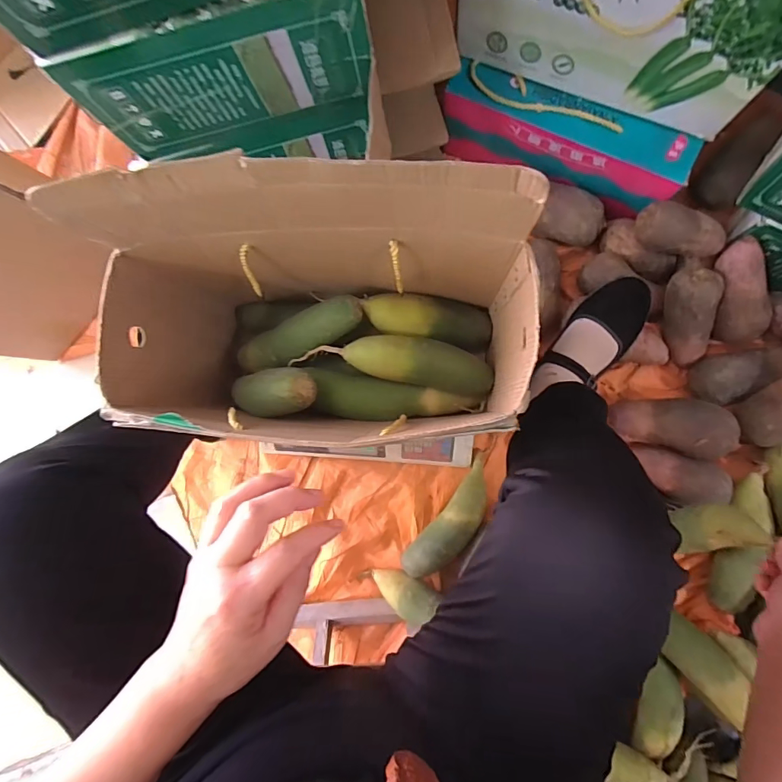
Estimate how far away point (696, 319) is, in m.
0.60
